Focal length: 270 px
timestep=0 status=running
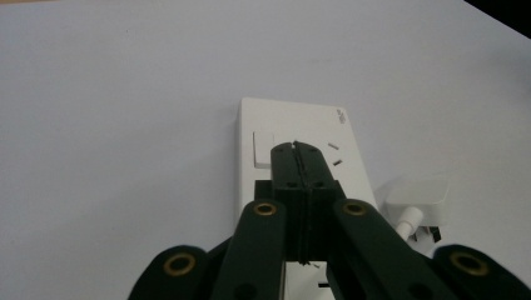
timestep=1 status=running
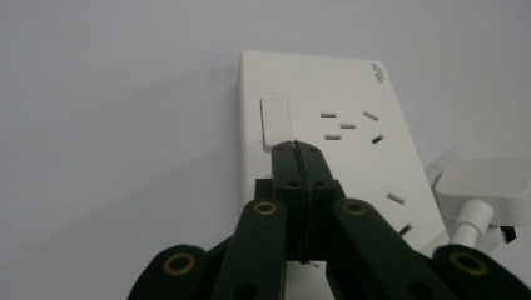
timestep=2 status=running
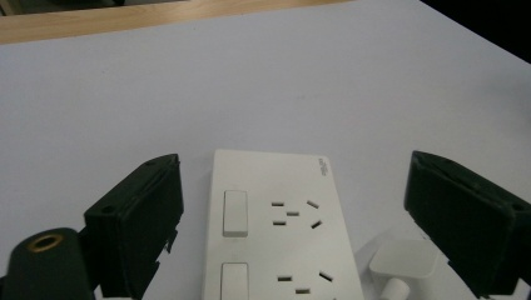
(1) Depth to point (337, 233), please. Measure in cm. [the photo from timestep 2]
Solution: 16.6 cm.
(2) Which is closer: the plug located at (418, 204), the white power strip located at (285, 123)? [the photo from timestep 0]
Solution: The plug.
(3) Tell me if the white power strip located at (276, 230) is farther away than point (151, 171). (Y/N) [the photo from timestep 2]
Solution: Y.
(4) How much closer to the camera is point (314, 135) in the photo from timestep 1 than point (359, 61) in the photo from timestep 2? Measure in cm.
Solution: 22.3 cm.
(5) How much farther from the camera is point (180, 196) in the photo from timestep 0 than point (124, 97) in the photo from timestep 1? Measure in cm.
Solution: 2.3 cm.
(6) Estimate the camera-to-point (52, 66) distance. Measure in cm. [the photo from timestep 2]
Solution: 24.7 cm.
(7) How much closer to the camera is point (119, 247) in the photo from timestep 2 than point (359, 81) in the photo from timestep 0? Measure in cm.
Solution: 22.7 cm.
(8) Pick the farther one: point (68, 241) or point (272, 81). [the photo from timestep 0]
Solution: Point (272, 81).
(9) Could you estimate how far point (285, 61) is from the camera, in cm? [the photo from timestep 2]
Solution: 32.1 cm.
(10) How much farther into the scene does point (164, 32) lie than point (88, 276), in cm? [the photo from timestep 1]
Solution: 7.3 cm.
